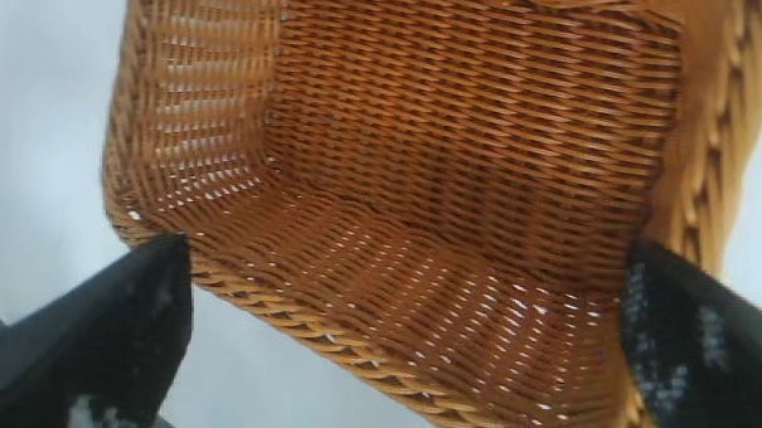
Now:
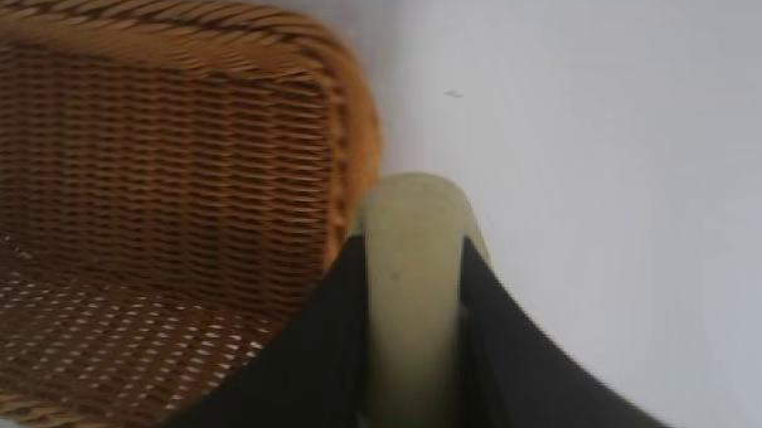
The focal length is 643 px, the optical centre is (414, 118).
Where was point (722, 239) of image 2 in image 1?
out of view
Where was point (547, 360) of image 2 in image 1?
on the gripper
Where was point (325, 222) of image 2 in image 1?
[622, 176]
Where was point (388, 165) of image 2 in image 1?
hidden
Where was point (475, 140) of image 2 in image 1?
out of view
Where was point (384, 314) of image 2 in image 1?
moved
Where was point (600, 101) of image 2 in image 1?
out of view
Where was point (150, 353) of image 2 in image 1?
[409, 282]
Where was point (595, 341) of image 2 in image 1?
out of view
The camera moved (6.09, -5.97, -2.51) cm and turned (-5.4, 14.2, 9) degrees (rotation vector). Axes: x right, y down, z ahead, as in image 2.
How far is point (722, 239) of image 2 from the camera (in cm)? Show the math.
Match in image 1: out of view, so can't triangulate
Estimated depth ≈ 27.6 cm
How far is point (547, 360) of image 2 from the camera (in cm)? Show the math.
Match in image 1: it moves with the camera, so can't triangulate
Estimated depth ≈ 7.9 cm
